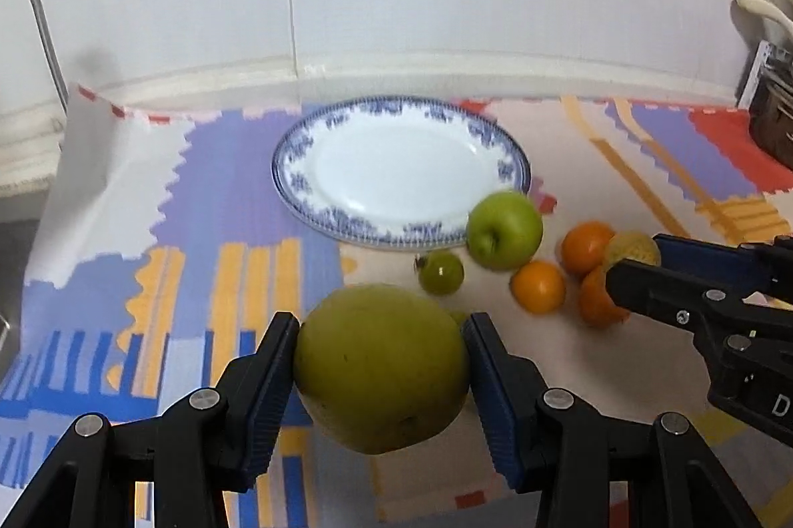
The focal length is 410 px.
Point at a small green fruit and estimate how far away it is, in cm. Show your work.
Location: (442, 272)
Endpoints: (417, 277), (464, 269)
Span in pixels = sqrt((464 - 417)^2 + (277 - 269)^2) = 48 px
Physical span ≈ 2.9 cm
Depth = focal length * physical span / span in pixels = 410 * 2.9 / 48 = 24.8 cm
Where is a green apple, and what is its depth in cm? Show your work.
Location: (504, 229)
Endpoints: (474, 261), (533, 203)
Span in pixels = sqrt((533 - 474)^2 + (261 - 203)^2) = 83 px
Physical span ≈ 5.2 cm
Depth = focal length * physical span / span in pixels = 410 * 5.2 / 83 = 25.7 cm
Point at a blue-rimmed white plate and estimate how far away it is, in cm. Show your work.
Location: (312, 178)
Endpoints: (272, 160), (530, 186)
Span in pixels = sqrt((530 - 272)^2 + (186 - 160)^2) = 259 px
Physical span ≈ 21.7 cm
Depth = focal length * physical span / span in pixels = 410 * 21.7 / 259 = 34.4 cm
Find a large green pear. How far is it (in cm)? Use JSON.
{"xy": [381, 367], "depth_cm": 9.0}
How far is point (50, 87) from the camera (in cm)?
35.4
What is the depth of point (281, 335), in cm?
10.1
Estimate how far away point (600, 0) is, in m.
0.390
